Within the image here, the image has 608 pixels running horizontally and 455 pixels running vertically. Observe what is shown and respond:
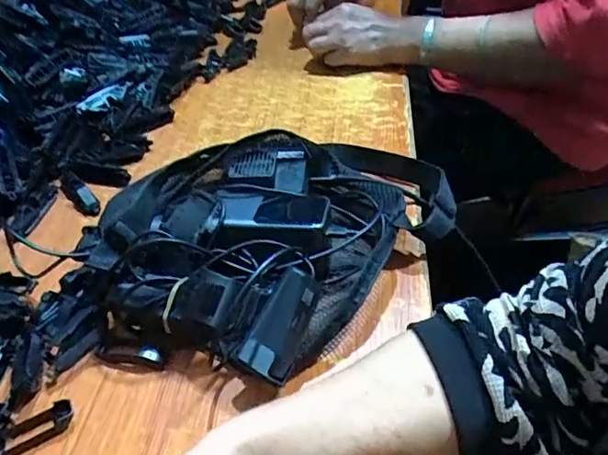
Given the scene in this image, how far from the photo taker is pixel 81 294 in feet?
1.378

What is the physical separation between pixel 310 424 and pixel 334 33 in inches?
21.84

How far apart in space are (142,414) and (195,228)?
133 millimetres

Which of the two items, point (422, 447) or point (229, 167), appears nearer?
point (422, 447)

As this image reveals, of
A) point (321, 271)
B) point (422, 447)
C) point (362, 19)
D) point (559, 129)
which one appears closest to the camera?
point (422, 447)

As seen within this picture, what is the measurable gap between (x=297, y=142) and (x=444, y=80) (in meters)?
0.464

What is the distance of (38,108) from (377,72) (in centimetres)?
42.6

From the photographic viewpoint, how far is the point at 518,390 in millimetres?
292

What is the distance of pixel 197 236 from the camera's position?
0.384m

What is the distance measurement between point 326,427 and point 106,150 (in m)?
0.437

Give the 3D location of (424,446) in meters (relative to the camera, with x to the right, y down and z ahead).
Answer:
(0.066, 0.120, 0.285)

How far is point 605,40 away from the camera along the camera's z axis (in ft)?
2.091

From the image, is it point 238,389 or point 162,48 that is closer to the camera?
point 238,389

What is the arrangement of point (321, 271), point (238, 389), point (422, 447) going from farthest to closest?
point (321, 271)
point (238, 389)
point (422, 447)

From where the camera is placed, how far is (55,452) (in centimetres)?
33.8

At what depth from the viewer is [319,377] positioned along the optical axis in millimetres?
363

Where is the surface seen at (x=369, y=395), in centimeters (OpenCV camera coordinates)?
(3.7, 9.4, 29.0)

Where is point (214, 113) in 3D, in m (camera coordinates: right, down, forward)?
(-0.112, -0.143, 0.652)

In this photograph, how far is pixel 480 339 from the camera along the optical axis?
0.303 meters

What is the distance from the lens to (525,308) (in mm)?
309

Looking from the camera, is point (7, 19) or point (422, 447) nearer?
point (422, 447)

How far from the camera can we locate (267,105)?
0.660 meters

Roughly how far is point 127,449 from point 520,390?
0.246 meters
